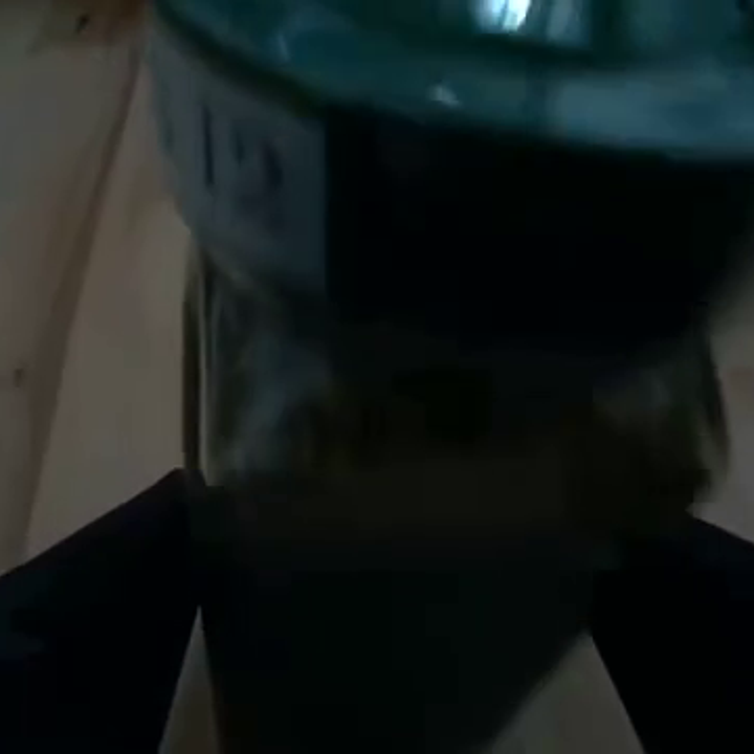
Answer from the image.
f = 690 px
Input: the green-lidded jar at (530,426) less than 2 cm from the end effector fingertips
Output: No
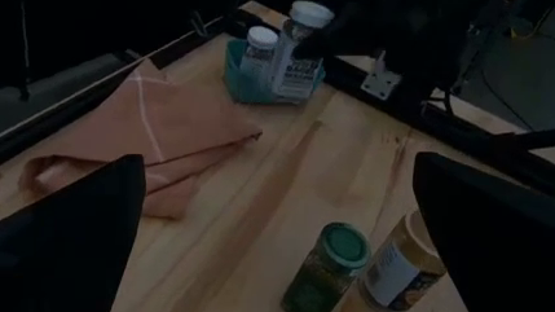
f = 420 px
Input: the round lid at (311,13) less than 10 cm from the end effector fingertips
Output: No
